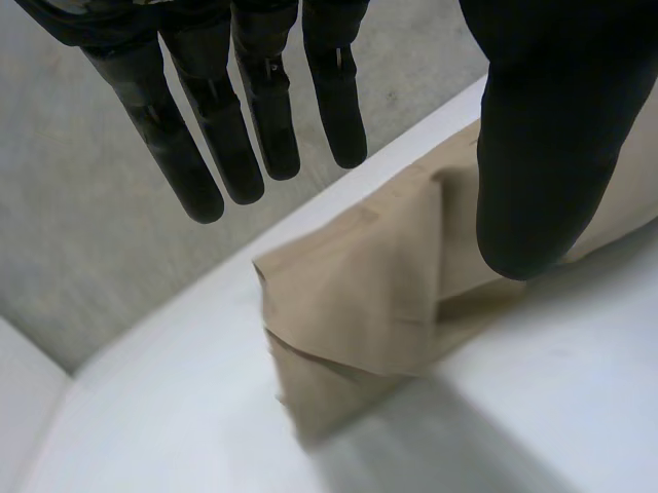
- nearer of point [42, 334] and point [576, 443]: Point [576, 443]
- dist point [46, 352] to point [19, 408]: 16 centimeters
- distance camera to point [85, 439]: 45 centimeters
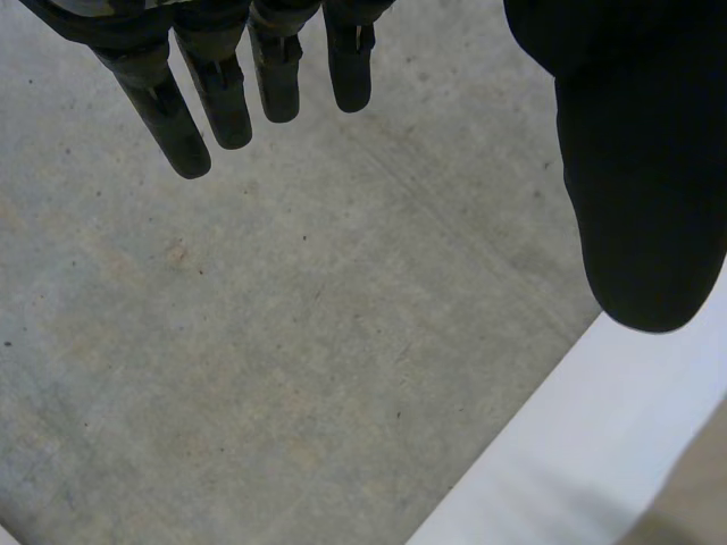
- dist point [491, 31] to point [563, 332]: 38 centimeters
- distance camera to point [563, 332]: 53 centimeters
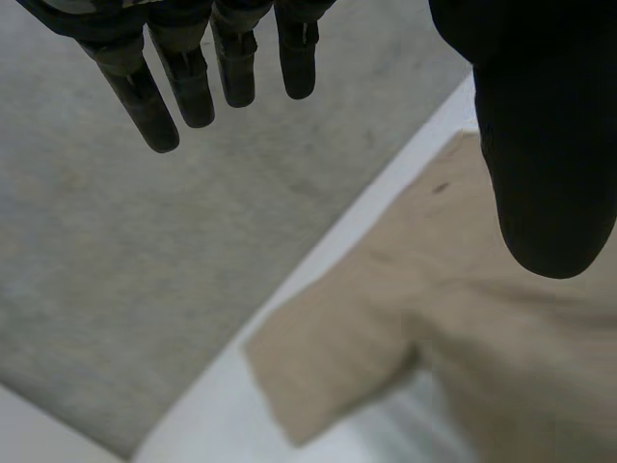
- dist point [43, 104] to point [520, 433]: 75 centimeters
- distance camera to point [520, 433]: 24 centimeters
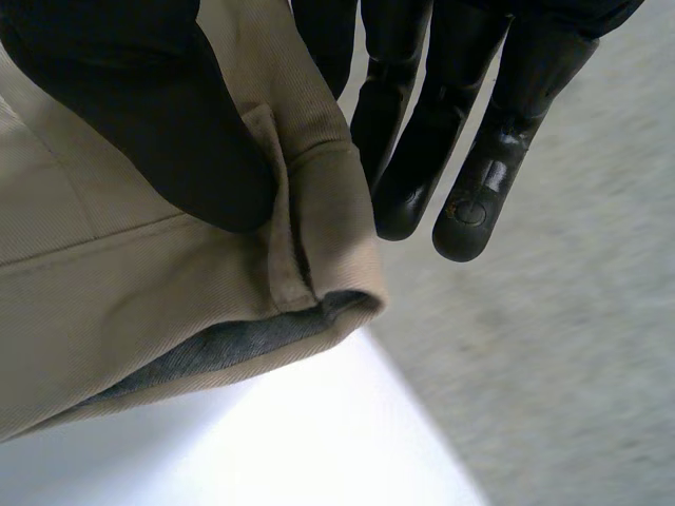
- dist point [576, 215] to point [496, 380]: 24 centimeters
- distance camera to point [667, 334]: 50 centimeters
